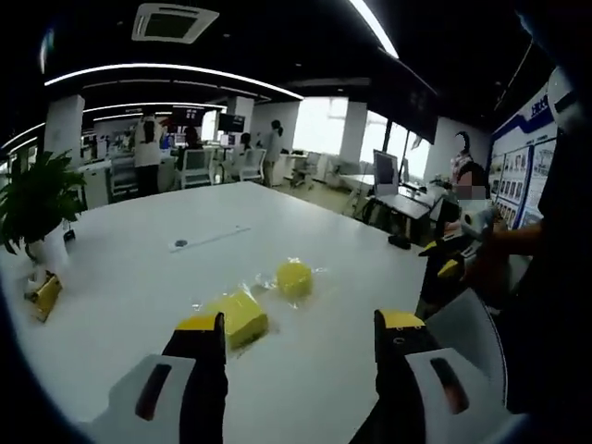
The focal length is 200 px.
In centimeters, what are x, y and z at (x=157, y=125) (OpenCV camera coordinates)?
(-183.4, -124.1, 179.1)

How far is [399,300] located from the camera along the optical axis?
41.4 cm

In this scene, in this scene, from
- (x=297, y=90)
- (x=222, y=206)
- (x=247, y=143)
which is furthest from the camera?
(x=297, y=90)

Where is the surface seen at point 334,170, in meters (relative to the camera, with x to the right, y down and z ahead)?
(0.916, -1.365, 5.060)

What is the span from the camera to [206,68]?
8.967ft

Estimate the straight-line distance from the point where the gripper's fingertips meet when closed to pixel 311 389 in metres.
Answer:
0.21

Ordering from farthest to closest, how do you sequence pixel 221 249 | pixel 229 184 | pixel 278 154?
1. pixel 278 154
2. pixel 229 184
3. pixel 221 249

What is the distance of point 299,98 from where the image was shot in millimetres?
5081

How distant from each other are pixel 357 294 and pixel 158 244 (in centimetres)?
56.5

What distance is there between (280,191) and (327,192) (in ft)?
3.93

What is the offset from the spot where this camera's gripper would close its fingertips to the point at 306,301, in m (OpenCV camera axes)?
(0.016, 0.118, 0.268)

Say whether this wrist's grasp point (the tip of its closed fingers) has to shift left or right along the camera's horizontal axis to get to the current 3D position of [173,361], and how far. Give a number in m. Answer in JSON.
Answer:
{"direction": "left", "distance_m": 0.046}

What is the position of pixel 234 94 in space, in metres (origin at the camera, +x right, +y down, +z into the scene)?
(-2.233, -4.319, 5.372)

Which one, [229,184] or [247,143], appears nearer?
[229,184]

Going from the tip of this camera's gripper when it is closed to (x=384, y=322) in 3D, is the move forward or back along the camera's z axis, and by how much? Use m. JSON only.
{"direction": "back", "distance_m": 0.041}

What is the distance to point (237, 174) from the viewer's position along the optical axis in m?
2.99

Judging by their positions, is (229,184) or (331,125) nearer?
(229,184)

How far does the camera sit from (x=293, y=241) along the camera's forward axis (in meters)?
0.62

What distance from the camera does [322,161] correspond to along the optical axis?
522.0cm

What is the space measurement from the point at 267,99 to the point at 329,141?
9.528 ft

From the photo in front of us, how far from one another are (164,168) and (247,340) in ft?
9.81

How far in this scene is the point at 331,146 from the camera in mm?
5084

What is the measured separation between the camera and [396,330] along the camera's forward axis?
0.240 feet

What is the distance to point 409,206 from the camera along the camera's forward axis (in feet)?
2.99

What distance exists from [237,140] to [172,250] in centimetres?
363.6

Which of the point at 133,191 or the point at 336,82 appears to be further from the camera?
the point at 336,82

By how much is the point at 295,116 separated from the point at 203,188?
5347 millimetres
